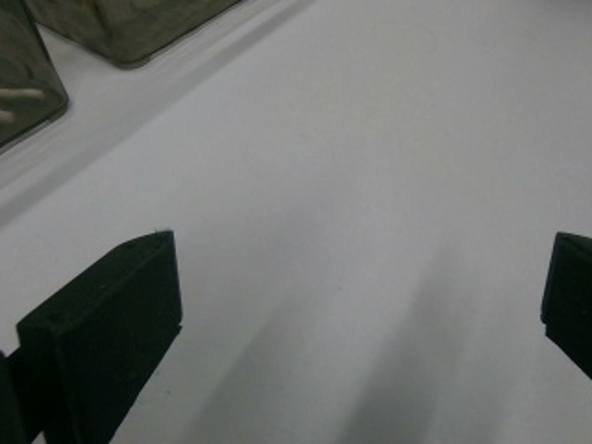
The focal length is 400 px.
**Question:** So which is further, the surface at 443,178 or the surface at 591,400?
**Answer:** the surface at 443,178

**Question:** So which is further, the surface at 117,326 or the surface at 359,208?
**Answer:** the surface at 359,208

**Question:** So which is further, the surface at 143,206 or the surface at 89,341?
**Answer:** the surface at 143,206

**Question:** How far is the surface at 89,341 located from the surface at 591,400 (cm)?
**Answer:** ~14.5cm

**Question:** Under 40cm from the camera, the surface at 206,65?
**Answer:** yes

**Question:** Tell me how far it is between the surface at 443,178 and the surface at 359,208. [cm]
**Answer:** ~4.3cm

